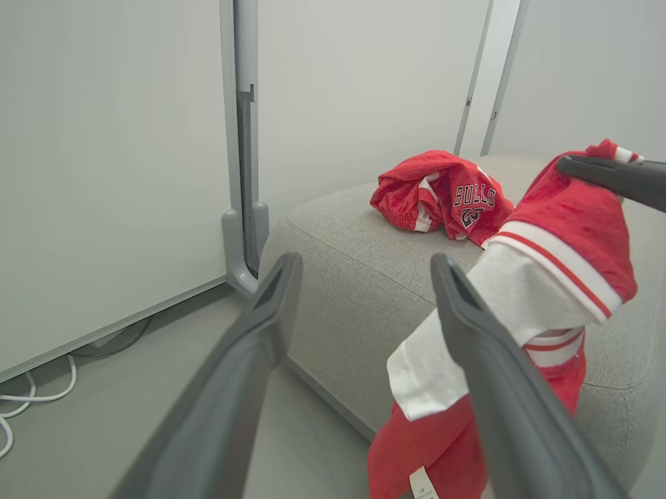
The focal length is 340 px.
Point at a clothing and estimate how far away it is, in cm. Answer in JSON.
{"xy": [434, 191], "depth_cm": 43.8}
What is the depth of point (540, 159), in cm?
102.2
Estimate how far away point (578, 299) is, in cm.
15.7
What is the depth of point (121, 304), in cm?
61.5
